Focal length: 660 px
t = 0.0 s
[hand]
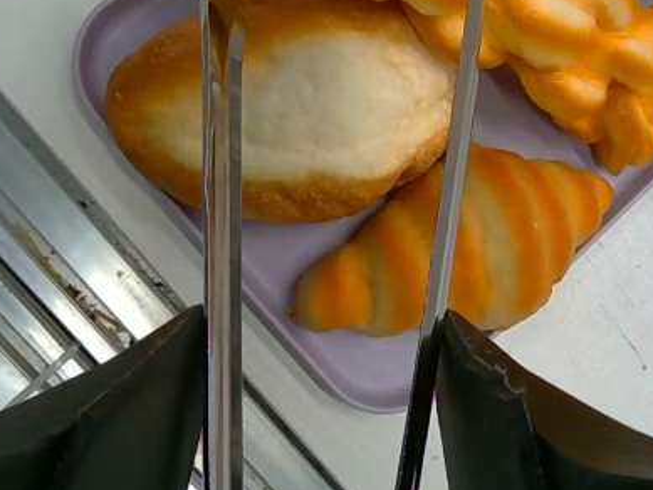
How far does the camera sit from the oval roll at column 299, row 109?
23.6 centimetres
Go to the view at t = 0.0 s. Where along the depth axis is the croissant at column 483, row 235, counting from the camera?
26.3 centimetres
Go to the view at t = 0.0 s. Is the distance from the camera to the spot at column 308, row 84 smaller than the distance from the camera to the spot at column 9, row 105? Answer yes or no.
yes
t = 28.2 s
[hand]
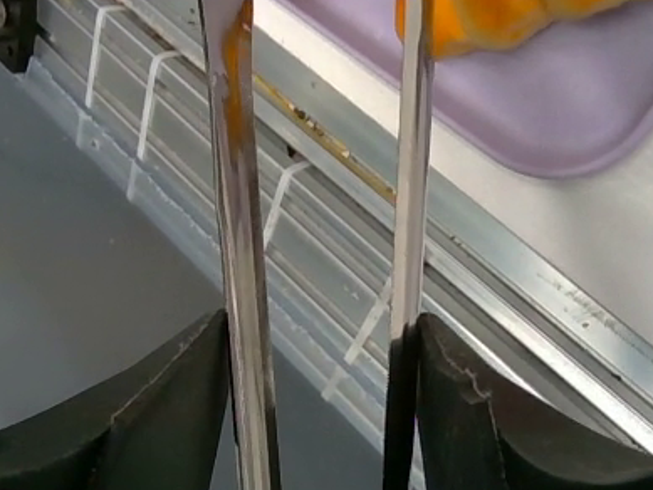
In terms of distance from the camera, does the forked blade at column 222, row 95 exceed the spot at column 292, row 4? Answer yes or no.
no
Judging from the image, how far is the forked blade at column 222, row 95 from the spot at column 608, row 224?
13.6 centimetres
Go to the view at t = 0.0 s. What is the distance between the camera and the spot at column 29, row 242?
28.7 centimetres
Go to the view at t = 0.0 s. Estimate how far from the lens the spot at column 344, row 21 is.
23.6 centimetres
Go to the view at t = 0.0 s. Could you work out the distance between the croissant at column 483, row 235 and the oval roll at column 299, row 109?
9.0 centimetres
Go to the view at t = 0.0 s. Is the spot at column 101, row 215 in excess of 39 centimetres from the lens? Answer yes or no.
no
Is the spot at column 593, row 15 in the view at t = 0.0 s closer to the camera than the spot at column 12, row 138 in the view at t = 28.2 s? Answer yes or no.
yes
